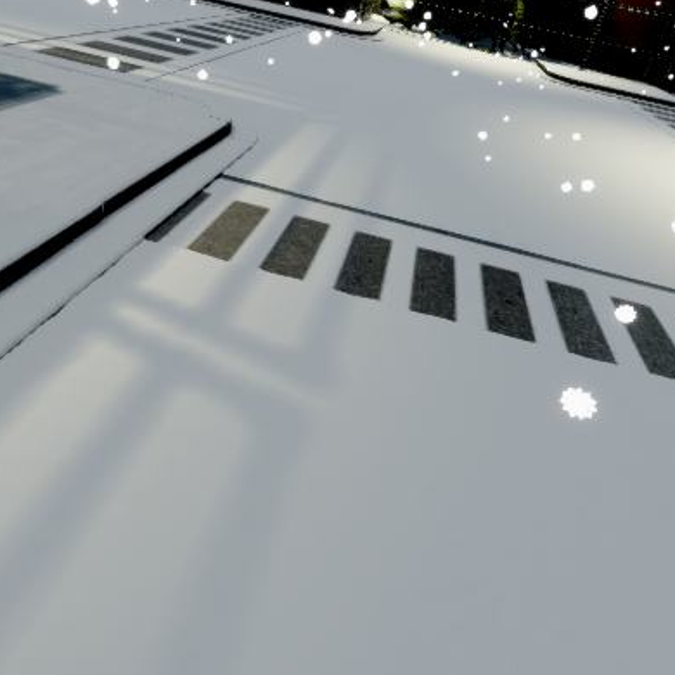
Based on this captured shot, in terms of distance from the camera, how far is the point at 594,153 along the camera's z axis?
1158cm

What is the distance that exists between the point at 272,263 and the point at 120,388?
2.08 meters

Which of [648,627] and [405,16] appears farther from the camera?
[405,16]

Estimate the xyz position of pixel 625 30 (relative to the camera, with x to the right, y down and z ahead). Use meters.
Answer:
(13.96, -14.94, 25.45)

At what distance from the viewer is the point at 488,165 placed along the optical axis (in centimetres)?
921

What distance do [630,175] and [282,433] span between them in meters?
10.0

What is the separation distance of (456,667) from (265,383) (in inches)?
74.0

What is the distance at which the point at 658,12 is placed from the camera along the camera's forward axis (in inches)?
885

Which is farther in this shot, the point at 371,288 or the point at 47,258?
the point at 371,288

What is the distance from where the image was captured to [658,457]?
13.0 feet

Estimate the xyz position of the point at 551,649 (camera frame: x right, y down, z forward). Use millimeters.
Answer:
(967, 1390, 2734)

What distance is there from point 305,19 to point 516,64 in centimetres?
939

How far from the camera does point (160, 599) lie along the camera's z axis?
253cm

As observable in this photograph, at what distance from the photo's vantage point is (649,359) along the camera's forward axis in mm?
5073

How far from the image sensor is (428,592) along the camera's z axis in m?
2.82

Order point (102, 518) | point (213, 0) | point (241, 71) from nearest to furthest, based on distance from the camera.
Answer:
point (102, 518) < point (241, 71) < point (213, 0)

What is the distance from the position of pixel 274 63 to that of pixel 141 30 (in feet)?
12.4

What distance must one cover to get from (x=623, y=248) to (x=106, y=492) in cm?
680

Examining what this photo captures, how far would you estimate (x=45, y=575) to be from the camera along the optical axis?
2507 mm

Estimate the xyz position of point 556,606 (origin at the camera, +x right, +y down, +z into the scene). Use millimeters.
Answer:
(1067, 1287, 2918)

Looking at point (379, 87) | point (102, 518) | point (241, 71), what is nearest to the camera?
point (102, 518)

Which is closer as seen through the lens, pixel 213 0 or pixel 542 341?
pixel 542 341

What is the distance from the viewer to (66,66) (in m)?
8.14
